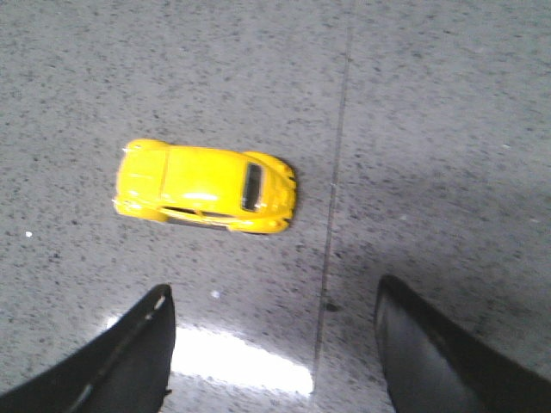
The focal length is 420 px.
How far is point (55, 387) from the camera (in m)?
0.069
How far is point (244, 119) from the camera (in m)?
0.271
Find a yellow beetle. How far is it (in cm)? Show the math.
Location: (236, 191)
Endpoints: (118, 176), (294, 197)
Size in pixels = √((294 - 118)² + (197 - 176)²) = 177 px
True size ≈ 10.3 cm
Distance from the camera = focal length · true size / size in pixels = 420 · 10.3 / 177 = 24.4 cm
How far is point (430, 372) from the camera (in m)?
0.081
